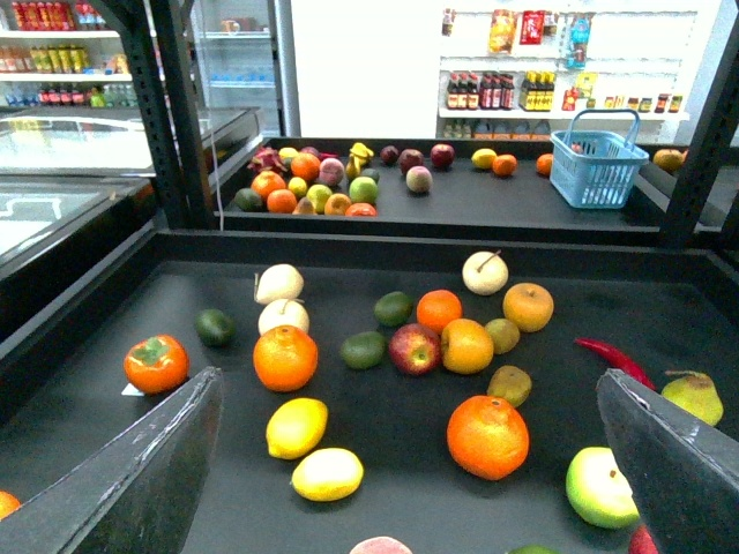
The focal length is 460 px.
the lemon at (297, 427) camera distance (cm): 60.1
measured depth of the point at (427, 491) (cm): 55.4
depth to the paler yellow fruit at (327, 473) (cm): 54.9
the point at (509, 394) distance to camera (cm): 66.1
